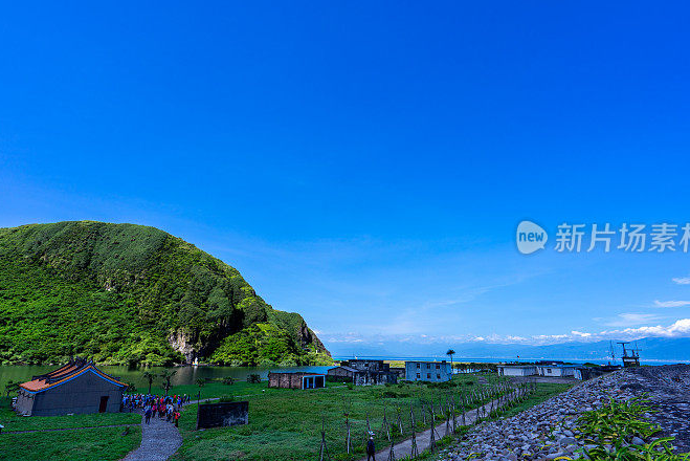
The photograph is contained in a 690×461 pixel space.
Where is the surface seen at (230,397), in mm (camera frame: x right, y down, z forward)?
(-19213, 28161, 58785)

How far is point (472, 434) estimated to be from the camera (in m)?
27.5

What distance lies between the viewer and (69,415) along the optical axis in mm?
41770

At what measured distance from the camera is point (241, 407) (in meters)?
36.6

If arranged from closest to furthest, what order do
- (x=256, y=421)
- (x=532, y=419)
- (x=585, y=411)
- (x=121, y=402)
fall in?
(x=585, y=411) < (x=532, y=419) < (x=256, y=421) < (x=121, y=402)

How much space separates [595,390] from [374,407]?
2501cm

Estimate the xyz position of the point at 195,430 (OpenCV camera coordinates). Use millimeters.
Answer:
(-15055, 20105, 34977)

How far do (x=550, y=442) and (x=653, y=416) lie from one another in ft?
25.8

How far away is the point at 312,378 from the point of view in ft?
251

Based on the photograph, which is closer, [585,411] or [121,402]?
[585,411]

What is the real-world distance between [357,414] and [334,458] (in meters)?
18.9

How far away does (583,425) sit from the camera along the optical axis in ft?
48.0

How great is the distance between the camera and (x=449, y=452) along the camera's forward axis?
2106 centimetres

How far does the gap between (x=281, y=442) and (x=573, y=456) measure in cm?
2410

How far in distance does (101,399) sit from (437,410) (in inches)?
1695

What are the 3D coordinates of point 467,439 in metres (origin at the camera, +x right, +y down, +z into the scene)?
(8.49, 14.81, 25.47)

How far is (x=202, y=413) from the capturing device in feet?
115

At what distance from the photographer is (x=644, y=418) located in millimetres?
15892

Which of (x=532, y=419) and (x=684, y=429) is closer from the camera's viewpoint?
(x=684, y=429)

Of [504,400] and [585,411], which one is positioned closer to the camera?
[585,411]

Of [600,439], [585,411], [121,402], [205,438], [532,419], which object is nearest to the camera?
[600,439]

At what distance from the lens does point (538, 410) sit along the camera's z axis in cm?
3085

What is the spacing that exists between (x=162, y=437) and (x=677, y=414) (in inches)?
1458
